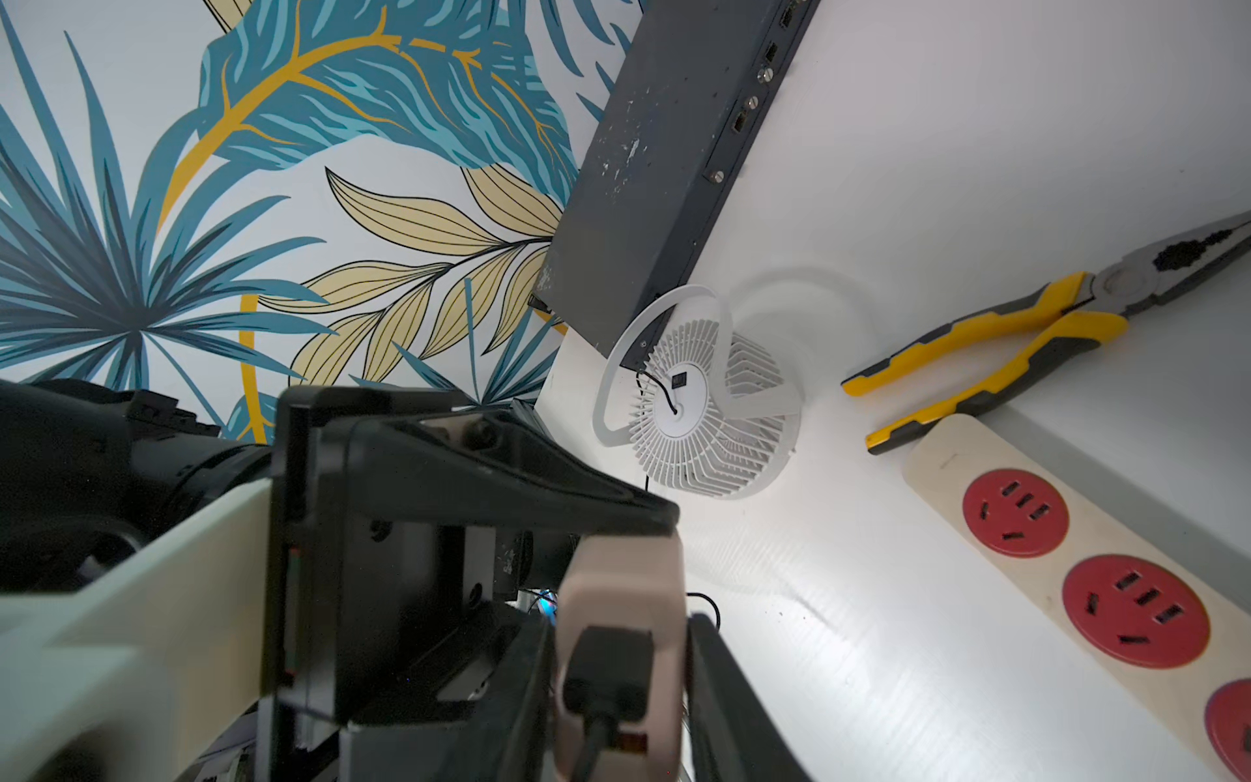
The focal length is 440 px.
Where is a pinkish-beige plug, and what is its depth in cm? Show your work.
Position in the image: (623, 588)
Edge pixels: (554, 657), (685, 657)
Span in pixels = 685 - 554 = 131 px
Physical span ≈ 2.4 cm
Depth = focal length · physical span / span in pixels = 440 · 2.4 / 131 = 8.1 cm
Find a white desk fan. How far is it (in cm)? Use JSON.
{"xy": [698, 405], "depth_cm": 32.1}
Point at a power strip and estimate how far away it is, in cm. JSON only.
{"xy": [1096, 542], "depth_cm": 18.1}
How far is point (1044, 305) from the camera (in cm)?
22.1
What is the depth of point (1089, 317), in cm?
20.7
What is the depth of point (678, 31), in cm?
51.9
